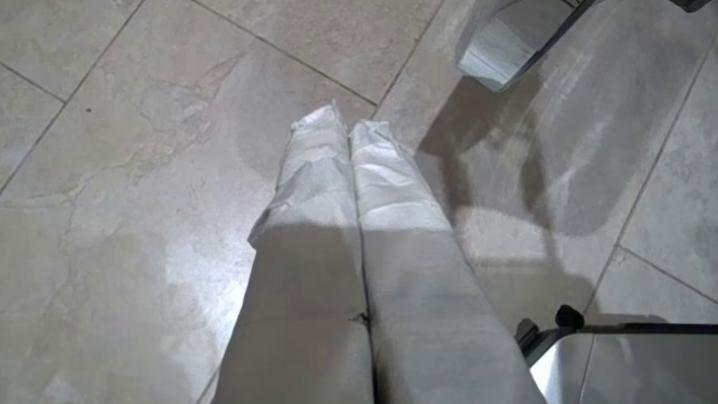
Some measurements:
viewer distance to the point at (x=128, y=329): 752 millimetres
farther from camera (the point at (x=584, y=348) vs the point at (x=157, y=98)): the point at (x=157, y=98)
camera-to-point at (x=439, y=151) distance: 846 millimetres
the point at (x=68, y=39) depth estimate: 810 millimetres
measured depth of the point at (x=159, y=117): 807 millimetres
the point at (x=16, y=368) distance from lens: 727 millimetres
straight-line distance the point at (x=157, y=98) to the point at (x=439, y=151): 363 millimetres
